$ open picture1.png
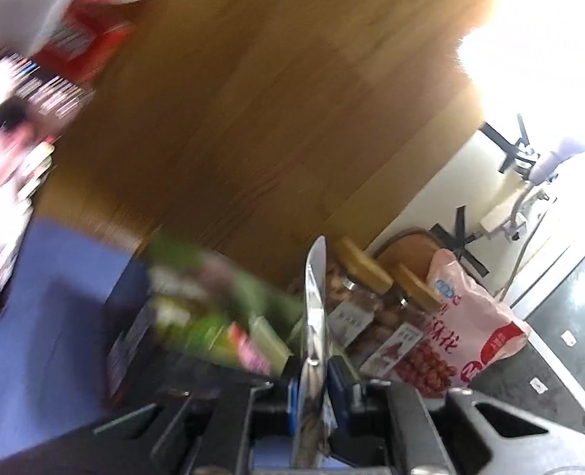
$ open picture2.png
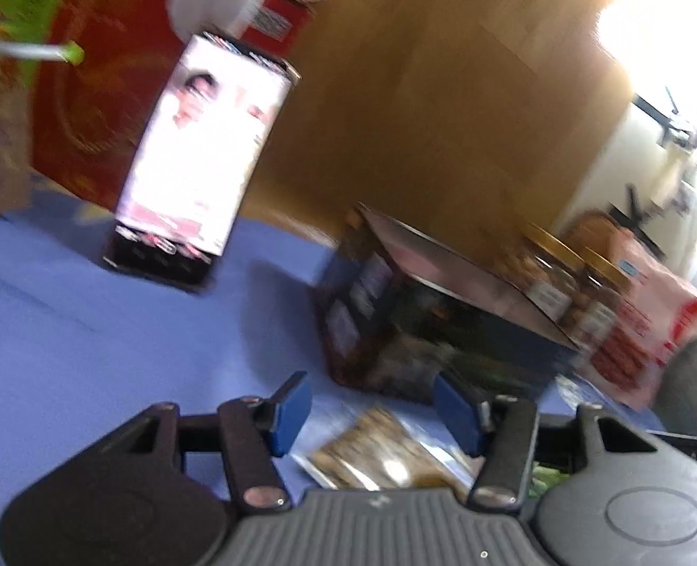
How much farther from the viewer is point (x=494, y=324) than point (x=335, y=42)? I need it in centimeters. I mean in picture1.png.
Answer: 18.8 cm
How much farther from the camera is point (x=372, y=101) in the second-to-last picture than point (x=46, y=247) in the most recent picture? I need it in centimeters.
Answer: 21.7 cm
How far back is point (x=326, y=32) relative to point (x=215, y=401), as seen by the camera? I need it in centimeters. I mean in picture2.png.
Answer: 15.8 cm
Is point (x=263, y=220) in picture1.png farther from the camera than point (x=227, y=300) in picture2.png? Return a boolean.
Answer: true
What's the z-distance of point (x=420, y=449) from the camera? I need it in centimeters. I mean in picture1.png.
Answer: 6.2 cm
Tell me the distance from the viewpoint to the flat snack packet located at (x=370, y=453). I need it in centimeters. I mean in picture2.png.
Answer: 18.7 cm
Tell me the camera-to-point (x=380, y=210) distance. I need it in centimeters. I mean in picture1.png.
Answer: 50.0 cm
